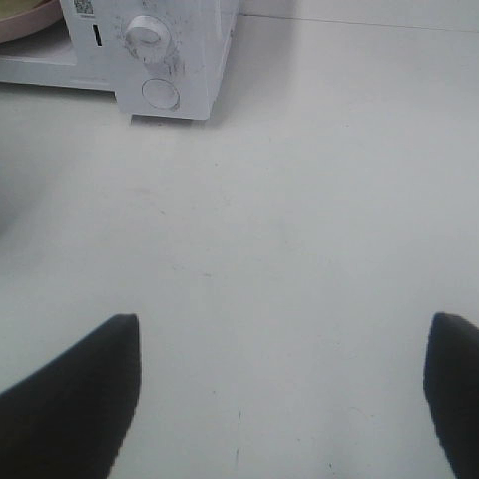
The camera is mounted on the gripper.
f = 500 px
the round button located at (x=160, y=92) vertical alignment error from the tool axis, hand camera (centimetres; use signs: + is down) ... -1.5
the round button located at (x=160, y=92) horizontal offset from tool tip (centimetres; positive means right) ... -11.4
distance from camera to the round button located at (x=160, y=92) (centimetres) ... 49.2
